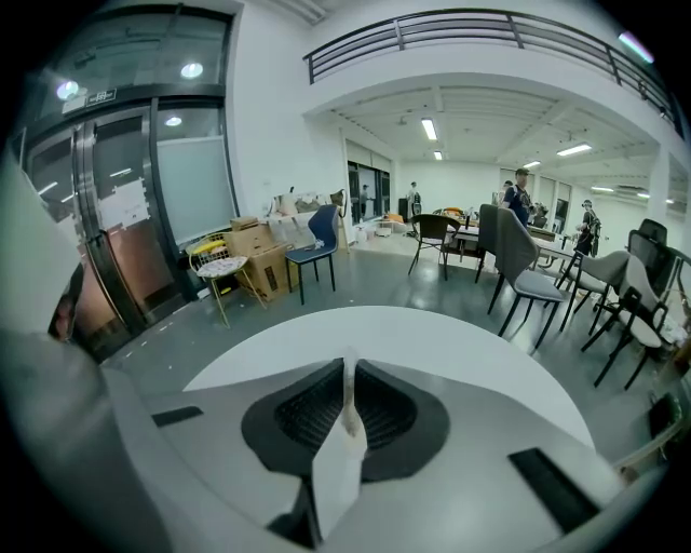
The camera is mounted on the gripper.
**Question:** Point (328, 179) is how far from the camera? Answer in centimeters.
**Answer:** 296.1 cm

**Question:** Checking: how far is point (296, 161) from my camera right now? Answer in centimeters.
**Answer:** 223.4 cm

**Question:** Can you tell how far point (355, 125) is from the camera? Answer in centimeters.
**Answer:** 311.5 cm

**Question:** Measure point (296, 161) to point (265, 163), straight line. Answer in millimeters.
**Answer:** 594 mm

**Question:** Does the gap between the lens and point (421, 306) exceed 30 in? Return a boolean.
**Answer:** True

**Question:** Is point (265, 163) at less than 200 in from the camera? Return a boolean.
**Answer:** True

